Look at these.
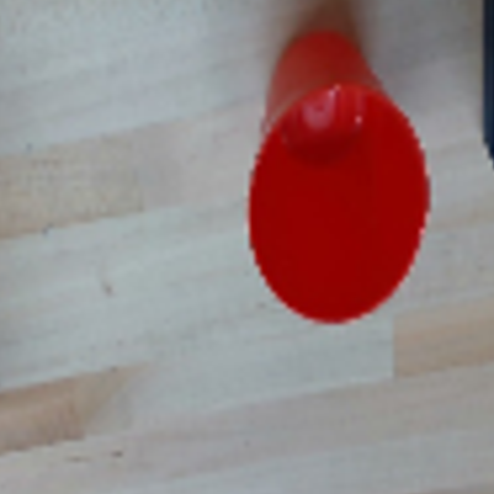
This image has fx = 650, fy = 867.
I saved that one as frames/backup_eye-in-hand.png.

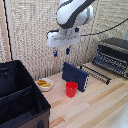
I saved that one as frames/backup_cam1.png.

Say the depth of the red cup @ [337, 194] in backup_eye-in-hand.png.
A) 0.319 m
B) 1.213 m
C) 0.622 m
A
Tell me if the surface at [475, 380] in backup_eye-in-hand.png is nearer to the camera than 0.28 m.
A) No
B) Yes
A
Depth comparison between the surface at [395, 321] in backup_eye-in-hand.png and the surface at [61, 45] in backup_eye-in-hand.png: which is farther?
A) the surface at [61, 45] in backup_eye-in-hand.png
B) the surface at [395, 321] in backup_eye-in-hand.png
B
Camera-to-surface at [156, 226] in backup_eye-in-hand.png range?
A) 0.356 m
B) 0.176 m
A
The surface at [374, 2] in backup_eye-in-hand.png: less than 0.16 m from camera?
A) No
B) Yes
A
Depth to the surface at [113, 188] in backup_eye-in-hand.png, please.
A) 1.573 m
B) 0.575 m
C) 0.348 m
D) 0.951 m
C
